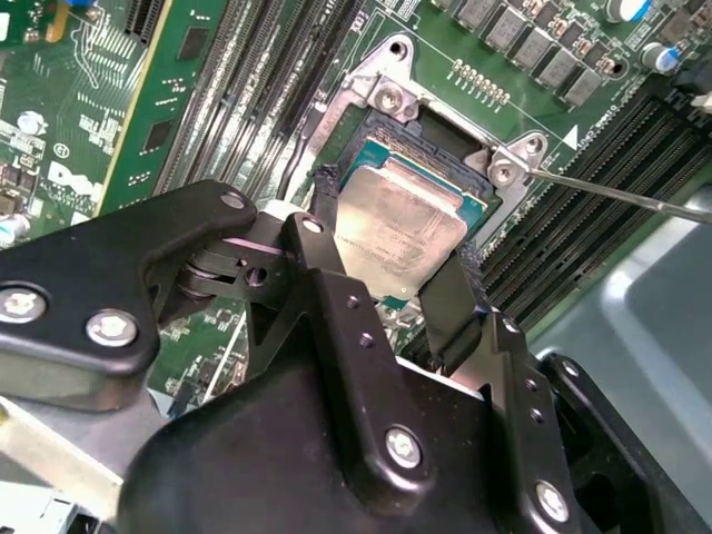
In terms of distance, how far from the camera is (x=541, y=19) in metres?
0.128

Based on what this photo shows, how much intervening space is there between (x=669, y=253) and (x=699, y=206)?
19 millimetres

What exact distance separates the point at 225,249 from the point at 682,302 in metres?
0.151

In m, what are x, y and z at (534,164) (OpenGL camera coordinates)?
(0.062, 0.035, -0.152)

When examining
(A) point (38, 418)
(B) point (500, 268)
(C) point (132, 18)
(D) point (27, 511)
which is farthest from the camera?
(D) point (27, 511)

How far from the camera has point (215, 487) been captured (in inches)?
2.01

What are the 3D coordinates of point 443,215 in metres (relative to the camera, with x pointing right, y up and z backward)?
(0.028, 0.016, -0.141)

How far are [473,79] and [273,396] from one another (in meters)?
0.117

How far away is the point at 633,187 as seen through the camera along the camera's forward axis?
153mm

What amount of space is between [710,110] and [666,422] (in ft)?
0.310

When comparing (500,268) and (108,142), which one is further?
(500,268)

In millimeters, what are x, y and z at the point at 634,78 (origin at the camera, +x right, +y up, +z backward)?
(88, 59, -137)

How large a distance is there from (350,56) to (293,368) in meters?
0.102

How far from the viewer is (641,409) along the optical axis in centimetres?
14.3

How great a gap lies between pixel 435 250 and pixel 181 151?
0.300 feet

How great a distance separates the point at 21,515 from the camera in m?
0.205

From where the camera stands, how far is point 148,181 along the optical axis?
14.7cm

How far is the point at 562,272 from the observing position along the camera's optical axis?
0.174 m

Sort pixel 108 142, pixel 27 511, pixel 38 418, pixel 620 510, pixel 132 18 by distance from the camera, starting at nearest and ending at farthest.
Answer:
pixel 38 418, pixel 620 510, pixel 132 18, pixel 108 142, pixel 27 511

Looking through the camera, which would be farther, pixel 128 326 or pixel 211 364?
pixel 211 364

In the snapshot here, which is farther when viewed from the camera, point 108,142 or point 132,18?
point 108,142

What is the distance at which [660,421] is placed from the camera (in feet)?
0.447

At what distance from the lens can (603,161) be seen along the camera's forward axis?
0.492 feet
